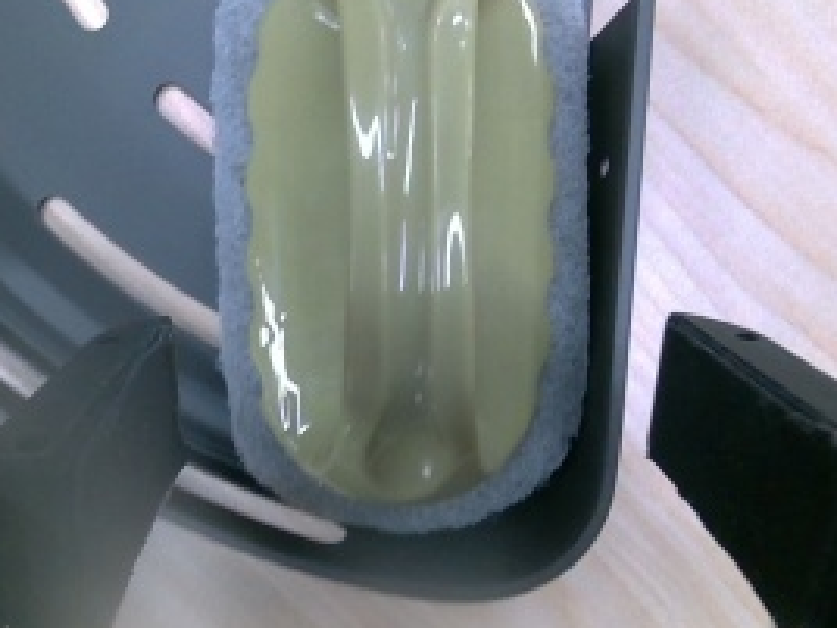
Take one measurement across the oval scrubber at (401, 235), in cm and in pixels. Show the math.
True size ≈ 7.7 cm
Edge pixels: (220, 235), (585, 235)
Apparent size = 585 - 220 = 365 px
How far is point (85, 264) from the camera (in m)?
0.170
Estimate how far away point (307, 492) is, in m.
0.147
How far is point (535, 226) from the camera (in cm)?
13.5
